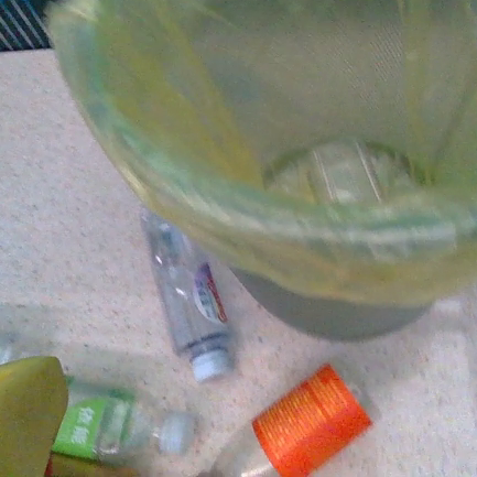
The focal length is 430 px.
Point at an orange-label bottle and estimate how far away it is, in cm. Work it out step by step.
Position in the image: (318, 416)
Edge pixels: (268, 456), (350, 393)
Apparent size = √((350 − 268)² + (456 − 393)²) = 103 px
True size ≈ 7.3 cm
Depth = focal length × true size ÷ apparent size = 430 × 7.3 ÷ 103 = 30.5 cm
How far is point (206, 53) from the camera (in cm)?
31.0
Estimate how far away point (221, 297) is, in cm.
42.5
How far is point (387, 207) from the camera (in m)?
0.140
